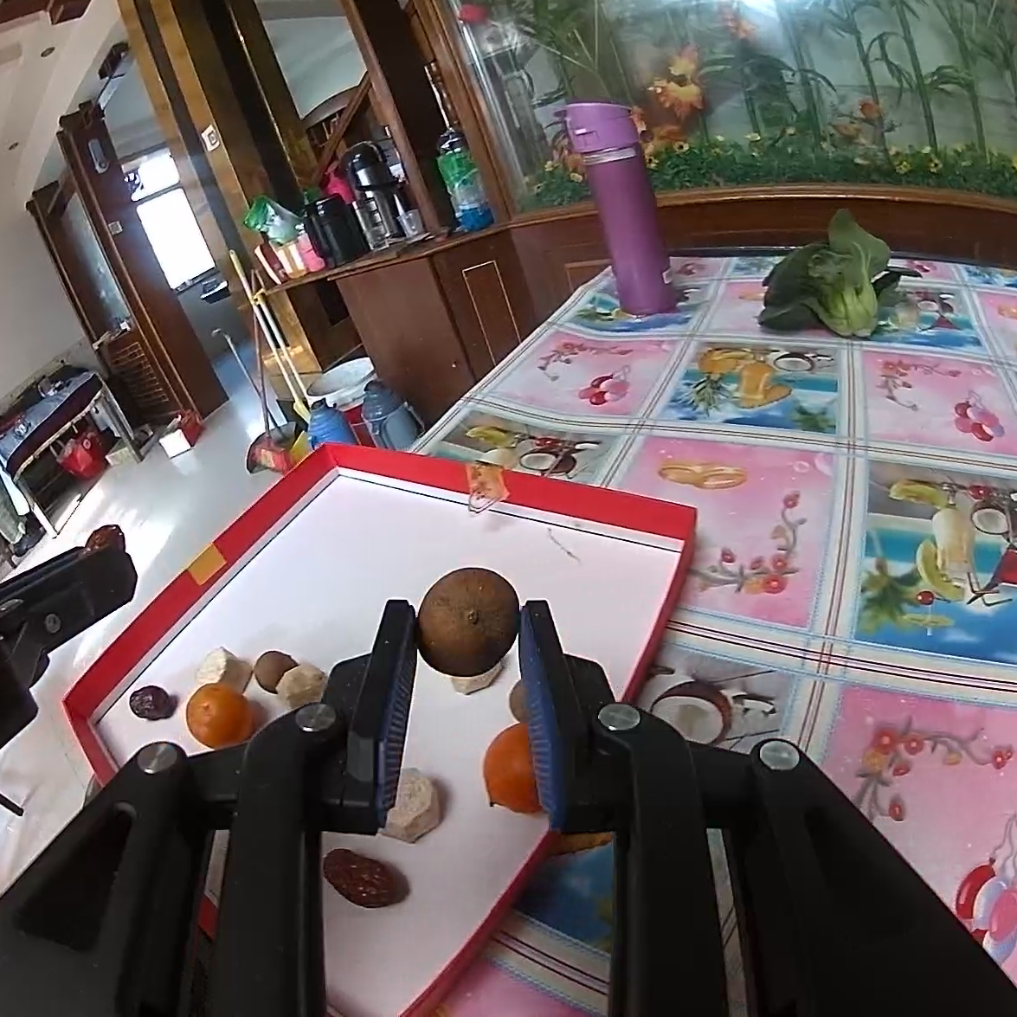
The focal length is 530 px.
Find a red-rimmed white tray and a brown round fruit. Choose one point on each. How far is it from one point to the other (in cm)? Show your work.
Red-rimmed white tray: pixel (354, 531), depth ≈ 32.9 cm
Brown round fruit: pixel (470, 612), depth ≈ 11.4 cm
Offset across the image ≈ 7.1 cm
Depth offset = 32.9 - 11.4 = 21.5 cm
Distance = √(offset across the image² + depth offset²) = √(7.1² + 21.5²) = 22.6 cm
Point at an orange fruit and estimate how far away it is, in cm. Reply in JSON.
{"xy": [508, 772], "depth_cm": 15.4}
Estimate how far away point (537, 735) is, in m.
0.084
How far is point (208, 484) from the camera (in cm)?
241.8
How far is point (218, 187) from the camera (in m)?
1.757
